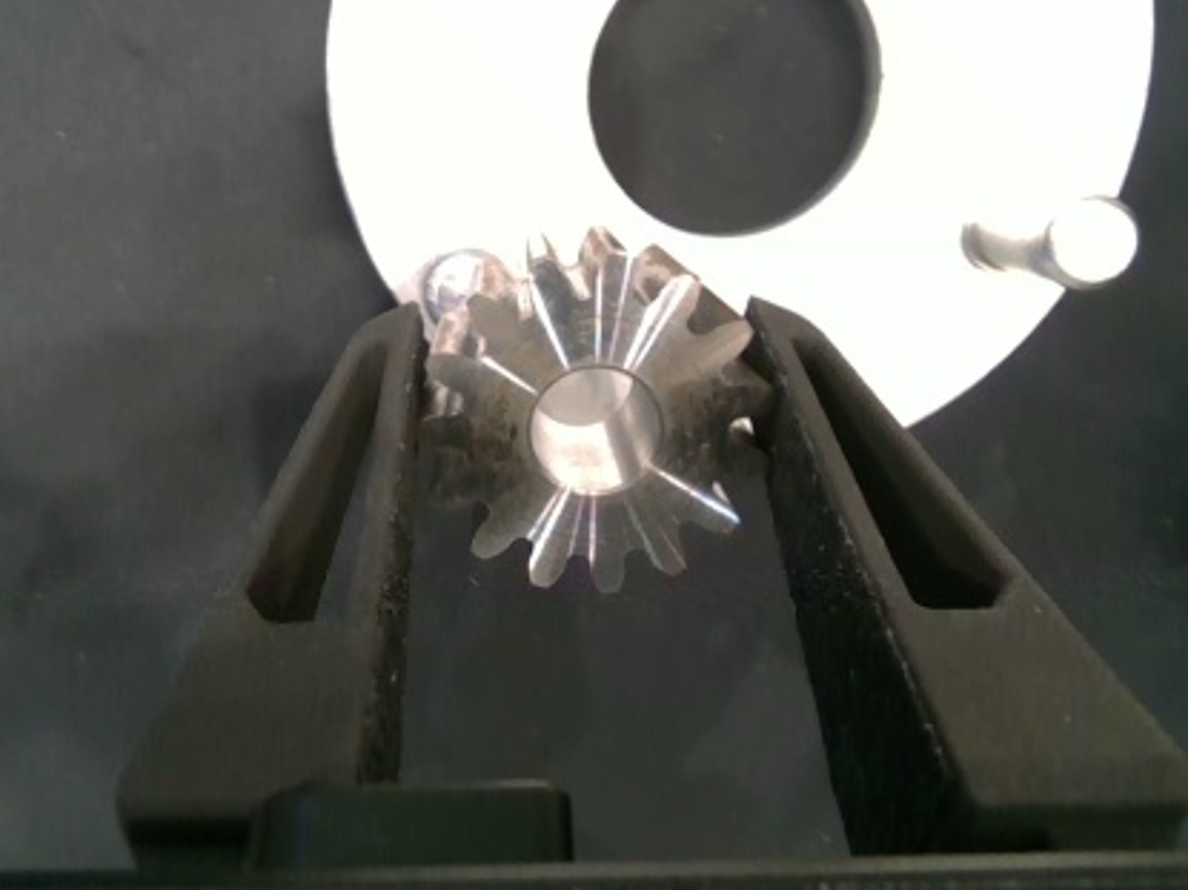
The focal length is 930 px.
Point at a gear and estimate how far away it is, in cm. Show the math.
Location: (594, 399)
Opposite edges: (589, 236), (607, 590)
Size in the image = sqrt((607 - 589)**2 + (590 - 236)**2) = 354 px
Real size ~ 4.3 cm
Distance from the camera = focal length * real size / size in the image = 930 * 4.3 / 354 = 11.3 cm
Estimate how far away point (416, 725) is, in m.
0.20
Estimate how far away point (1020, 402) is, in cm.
17.3
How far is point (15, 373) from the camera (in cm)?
17.9
